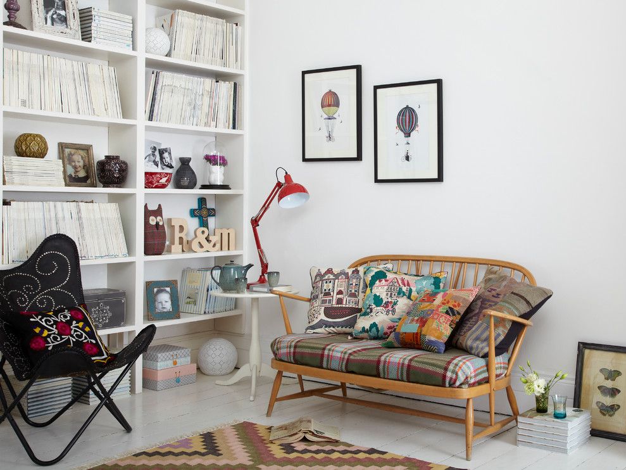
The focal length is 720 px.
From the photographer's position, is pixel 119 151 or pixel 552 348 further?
pixel 119 151

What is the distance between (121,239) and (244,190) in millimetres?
1023

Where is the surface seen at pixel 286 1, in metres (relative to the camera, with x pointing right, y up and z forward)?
(-0.18, 1.57, 4.82)

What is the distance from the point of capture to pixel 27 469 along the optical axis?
3.02m

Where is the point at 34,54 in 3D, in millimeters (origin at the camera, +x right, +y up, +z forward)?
(-1528, 992, 3928)

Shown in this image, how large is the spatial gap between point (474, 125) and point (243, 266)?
1600 mm

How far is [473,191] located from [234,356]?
6.49 ft

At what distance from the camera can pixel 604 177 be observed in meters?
3.59

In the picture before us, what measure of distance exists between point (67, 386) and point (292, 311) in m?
1.54

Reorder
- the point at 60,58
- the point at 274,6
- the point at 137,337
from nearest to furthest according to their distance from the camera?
the point at 137,337
the point at 60,58
the point at 274,6

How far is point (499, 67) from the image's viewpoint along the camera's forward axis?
12.9 feet

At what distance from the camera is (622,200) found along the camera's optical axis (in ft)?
11.6

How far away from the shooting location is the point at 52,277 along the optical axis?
12.3 ft

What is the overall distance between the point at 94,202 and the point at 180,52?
114 cm

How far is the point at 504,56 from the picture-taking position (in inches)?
154

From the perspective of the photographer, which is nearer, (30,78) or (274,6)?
(30,78)

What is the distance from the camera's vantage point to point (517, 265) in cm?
376

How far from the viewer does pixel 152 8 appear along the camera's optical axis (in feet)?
15.7

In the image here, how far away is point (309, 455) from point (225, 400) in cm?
110

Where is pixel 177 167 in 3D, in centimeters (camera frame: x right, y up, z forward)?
(-93, 46, 490)

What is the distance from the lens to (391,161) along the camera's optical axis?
4.32 m

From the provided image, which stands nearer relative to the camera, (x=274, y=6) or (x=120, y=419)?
(x=120, y=419)

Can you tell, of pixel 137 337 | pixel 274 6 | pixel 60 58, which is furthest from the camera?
pixel 274 6
